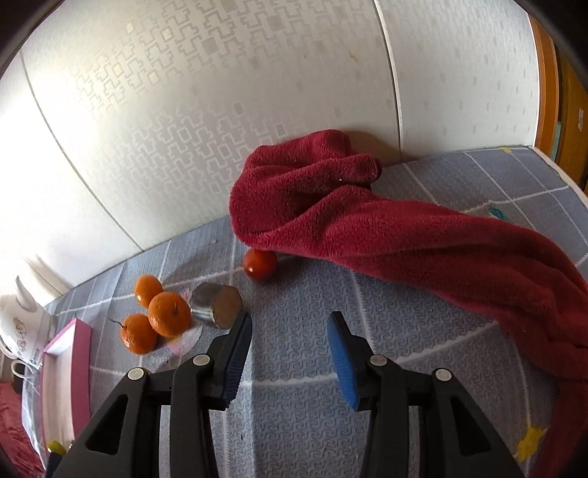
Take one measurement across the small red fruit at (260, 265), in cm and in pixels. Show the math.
Physical size ≈ 2.8 cm
Edges: (242, 263), (276, 268)
Apparent size = sqrt((276 - 242)^2 + (268 - 263)^2) = 34 px
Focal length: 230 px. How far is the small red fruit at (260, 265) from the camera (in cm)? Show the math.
Distance = focal length * physical size / apparent size = 230 * 2.8 / 34 = 18.9 cm
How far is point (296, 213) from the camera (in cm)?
15.8
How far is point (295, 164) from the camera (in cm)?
18.7
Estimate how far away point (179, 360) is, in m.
0.165
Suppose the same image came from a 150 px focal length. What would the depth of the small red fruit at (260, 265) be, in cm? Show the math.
Distance = focal length * physical size / apparent size = 150 * 2.8 / 34 = 12.4 cm
